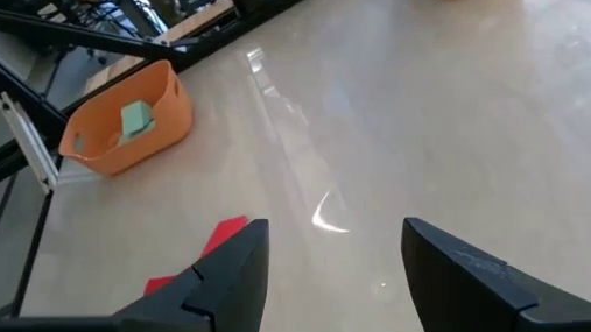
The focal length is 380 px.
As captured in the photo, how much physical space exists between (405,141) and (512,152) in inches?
3.20

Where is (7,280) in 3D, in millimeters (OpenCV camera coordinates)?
(-1454, 579, 1928)

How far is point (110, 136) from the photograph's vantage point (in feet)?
1.69

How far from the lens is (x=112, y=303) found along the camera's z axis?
347 millimetres

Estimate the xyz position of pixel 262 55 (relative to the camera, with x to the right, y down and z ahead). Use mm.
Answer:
(-42, -145, 501)

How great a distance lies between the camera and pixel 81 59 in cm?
343.6

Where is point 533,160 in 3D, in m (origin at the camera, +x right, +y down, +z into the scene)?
(0.165, -0.004, 0.255)

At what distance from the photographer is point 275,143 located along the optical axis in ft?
1.26

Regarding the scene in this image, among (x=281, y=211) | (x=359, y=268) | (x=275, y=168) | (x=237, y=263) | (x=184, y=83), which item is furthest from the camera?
(x=184, y=83)

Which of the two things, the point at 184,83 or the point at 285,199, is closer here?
the point at 285,199

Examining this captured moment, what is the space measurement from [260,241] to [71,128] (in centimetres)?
47.9

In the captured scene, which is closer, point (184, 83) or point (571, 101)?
point (571, 101)

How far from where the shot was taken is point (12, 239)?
2153 millimetres

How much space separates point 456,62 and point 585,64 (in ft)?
0.32

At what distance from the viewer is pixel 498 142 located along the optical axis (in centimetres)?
27.4

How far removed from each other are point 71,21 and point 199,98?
4.562 feet

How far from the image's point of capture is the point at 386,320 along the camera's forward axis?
0.23 m

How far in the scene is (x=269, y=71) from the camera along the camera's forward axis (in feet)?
1.53

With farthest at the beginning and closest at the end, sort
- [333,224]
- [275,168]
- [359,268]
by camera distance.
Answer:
[275,168] > [333,224] > [359,268]

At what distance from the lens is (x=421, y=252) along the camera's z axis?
9.3 centimetres

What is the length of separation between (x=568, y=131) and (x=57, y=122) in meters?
0.64

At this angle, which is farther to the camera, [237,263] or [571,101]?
[571,101]
